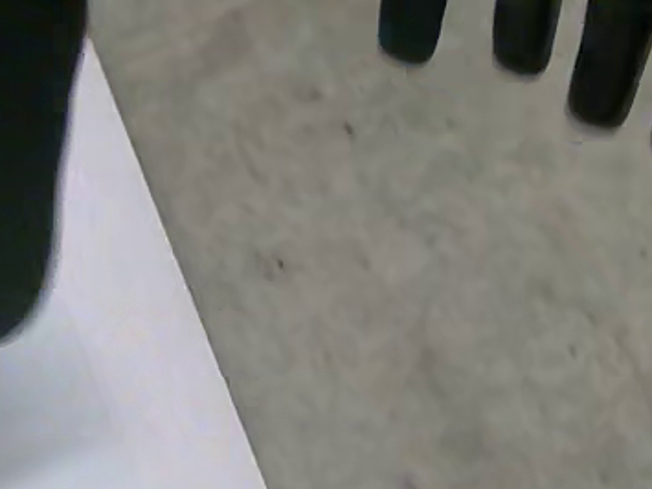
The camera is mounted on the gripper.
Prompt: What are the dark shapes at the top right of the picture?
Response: They look like the black, rounded fingertips of the robot's gripper.

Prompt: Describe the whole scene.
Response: A mottled grey-beige surface with a few small dark specks fills most of the view. A smooth white area with a straight slanted edge is on the left, and dark finger-like shapes reach in from the top right and the left side.

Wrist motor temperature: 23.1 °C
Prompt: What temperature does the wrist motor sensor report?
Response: The wrist motor sensor reports 23.1 °C.

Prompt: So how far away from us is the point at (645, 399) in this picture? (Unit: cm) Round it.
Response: The image puts the point at (645, 399) at a depth of 52cm.

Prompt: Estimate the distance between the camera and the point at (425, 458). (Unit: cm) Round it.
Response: From the viewpoint of this photo, the point at (425, 458) is 55cm away.

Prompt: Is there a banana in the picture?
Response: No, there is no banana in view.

